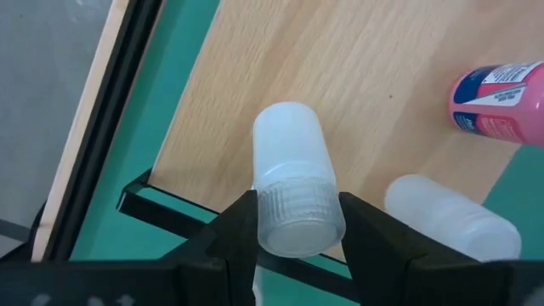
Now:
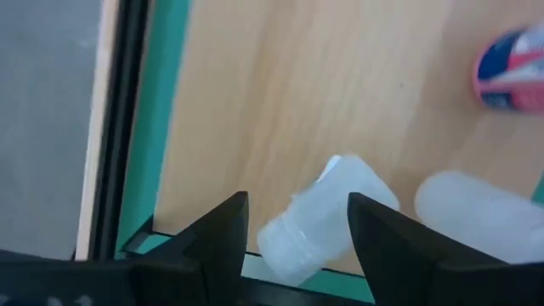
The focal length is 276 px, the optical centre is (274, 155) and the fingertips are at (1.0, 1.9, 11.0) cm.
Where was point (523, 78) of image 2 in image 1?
[487, 102]
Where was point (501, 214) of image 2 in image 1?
[452, 208]
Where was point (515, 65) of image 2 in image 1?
[483, 91]
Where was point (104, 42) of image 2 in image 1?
[118, 3]
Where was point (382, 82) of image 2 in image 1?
[376, 87]
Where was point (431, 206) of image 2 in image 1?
[399, 201]
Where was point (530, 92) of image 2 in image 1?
[491, 114]
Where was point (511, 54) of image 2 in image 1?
[482, 83]
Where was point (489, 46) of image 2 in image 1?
[466, 75]
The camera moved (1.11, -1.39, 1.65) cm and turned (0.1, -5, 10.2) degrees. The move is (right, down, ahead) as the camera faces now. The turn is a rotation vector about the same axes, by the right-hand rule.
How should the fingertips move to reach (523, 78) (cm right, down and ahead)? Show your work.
Same point in image 1: (487, 102)
Lens distortion: small
Corrected for the turn = (487, 102) rotated by (-0.1, 5, -10.2) degrees = (514, 57)
Disparity in y = 57 − 78 = -21 px
Pixels from centre = 57 − 155 = -98 px
Depth = (focal length × move down − pixels from centre × move ahead) / disparity = (276 × (-1.39) − (-98) × 1.65) / (-21) = (-383.64 − (-161.7)) / (-21) = -221.94 / (-21) = 10.6 cm
Right of the camera = (x − centre x) × depth / focal length = (523 − 274) × 10.6 / 276 = 9.6 cm
Down from the camera = (y − centre y) × depth / focal length = (78 − 155) × 10.6 / 276 = -3.0 cm
Offset = (right, down, depth) − fingertips = (9.6, -3.0, 10.6) − (1.0, 1.9, 11.0) = (8.6, -4.9, -0.4) cm
Would the fingertips close on that exact spot? no
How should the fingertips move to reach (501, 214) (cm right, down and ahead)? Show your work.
Same point in image 1: (452, 208)
Lens distortion: small
Corrected for the turn = (452, 208) rotated by (-0.1, 5, -10.2) degrees = (495, 175)
Disparity in y = 175 − 214 = -39 px
Pixels from centre = 175 − 155 = 20 px
Depth = (focal length × move down − pixels from centre × move ahead) / disparity = (276 × (-1.39) − 20 × 1.65) / (-39) = (-383.64 − 33) / (-39) = -416.64 / (-39) = 10.7 cm
Right of the camera = (x − centre x) × depth / focal length = (501 − 274) × 10.7 / 276 = 8.8 cm
Down from the camera = (y − centre y) × depth / focal length = (214 − 155) × 10.7 / 276 = 2.3 cm
Offset = (right, down, depth) − fingertips = (8.8, 2.3, 10.7) − (1.0, 1.9, 11.0) = (7.8, 0.4, -0.3) cm
Would the fingertips close on that exact spot? no
